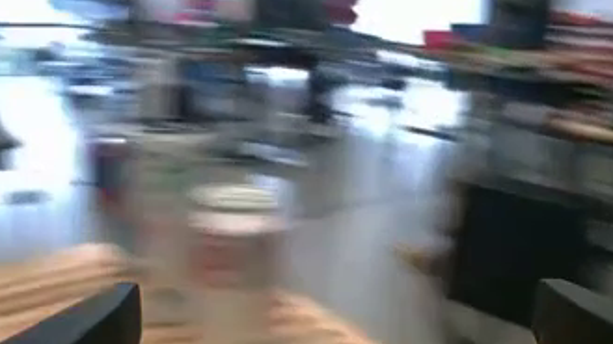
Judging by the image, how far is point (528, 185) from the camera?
2473mm

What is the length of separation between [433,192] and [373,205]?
0.581 m

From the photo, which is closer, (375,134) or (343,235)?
(343,235)

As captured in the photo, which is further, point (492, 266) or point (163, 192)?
point (492, 266)

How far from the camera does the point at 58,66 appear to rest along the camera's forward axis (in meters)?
4.455

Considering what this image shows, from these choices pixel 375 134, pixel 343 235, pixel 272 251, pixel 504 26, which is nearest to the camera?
pixel 272 251

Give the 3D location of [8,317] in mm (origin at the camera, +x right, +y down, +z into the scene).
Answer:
(-242, 118, 475)

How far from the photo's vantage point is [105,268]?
1.880ft

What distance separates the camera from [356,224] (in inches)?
147.19

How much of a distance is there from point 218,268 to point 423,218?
11.848 feet

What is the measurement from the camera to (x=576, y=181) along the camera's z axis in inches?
104.78

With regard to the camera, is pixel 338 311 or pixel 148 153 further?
pixel 338 311

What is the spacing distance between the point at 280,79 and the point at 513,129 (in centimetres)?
232.4

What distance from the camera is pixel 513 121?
3.208 m

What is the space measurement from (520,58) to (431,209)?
1308 mm

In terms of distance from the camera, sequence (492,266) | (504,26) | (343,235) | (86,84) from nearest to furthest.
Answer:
(492,266)
(504,26)
(343,235)
(86,84)

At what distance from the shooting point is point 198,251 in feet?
1.252

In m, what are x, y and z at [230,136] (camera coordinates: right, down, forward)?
(-0.661, -0.300, 5.212)

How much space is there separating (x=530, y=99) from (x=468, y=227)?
0.833 meters

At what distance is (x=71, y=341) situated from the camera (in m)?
0.078

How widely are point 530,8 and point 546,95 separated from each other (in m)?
0.419

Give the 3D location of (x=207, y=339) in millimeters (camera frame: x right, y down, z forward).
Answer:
(-66, 112, 395)

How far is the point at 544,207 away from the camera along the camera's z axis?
7.623ft
